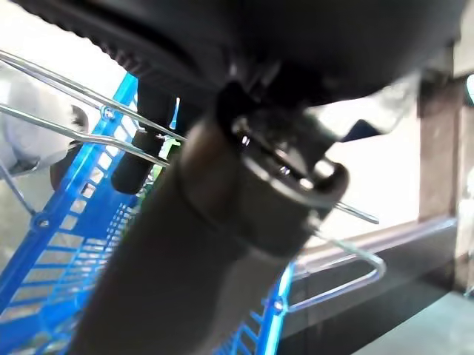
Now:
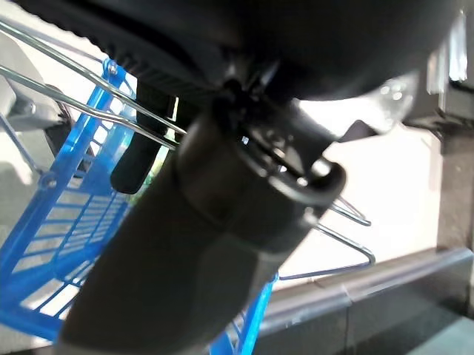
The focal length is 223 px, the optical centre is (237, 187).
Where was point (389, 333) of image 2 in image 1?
[361, 309]
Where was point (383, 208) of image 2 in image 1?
[353, 176]
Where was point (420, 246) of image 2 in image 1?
[399, 218]
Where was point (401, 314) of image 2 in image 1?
[373, 288]
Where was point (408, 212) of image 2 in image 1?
[383, 181]
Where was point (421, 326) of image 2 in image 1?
[399, 302]
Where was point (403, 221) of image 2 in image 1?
[377, 190]
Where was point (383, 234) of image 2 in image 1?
[354, 205]
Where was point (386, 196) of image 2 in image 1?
[356, 162]
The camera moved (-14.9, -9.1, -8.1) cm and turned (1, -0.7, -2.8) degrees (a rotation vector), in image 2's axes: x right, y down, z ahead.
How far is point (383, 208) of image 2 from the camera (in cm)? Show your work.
Same point in image 1: (353, 176)
Lens distortion: small
With the camera's turn undone = (353, 176) rotated by (-1, 0.7, 2.8) degrees = (357, 186)
Disparity in x = 357 − 383 = -26 px
Pixels from centre = 357 − 237 = 120 px
Depth = (focal length × move right − pixels from centre × move ahead) / disparity = (223 × (-14.9) − 120 × (-8.1)) / (-26) = (-3322.7 − (-972)) / (-26) = -2350.7 / (-26) = 90.4 cm
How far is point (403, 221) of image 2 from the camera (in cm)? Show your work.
Same point in image 1: (377, 190)
Lens distortion: small
With the camera's turn undone = (377, 190) rotated by (-1, 0.7, 2.8) degrees = (381, 201)
Disparity in x = 381 − 403 = -22 px
Pixels from centre = 381 − 237 = 144 px
Depth = (focal length × move right − pixels from centre × move ahead) / disparity = (223 × (-14.9) − 144 × (-8.1)) / (-22) = (-3322.7 − (-1166.4)) / (-22) = -2156.3 / (-22) = 98.0 cm
